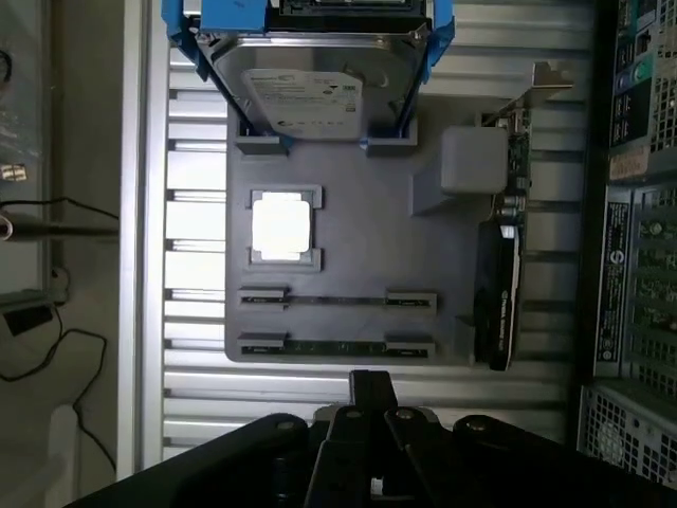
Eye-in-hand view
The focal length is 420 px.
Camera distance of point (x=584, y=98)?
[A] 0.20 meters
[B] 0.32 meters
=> B
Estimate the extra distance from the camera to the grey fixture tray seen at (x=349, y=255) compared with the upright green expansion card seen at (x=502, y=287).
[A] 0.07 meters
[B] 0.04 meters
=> A
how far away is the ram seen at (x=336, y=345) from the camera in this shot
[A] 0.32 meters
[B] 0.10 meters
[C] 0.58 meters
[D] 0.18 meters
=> A
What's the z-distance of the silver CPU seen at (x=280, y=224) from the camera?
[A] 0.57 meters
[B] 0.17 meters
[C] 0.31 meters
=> C
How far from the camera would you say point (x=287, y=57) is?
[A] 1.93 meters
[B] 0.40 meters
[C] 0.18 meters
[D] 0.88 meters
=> C
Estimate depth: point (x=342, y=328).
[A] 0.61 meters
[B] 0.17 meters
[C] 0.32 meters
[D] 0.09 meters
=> C
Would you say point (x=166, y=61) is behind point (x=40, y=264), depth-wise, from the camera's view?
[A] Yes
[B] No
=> B
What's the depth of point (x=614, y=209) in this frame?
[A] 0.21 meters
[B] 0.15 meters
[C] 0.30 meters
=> C
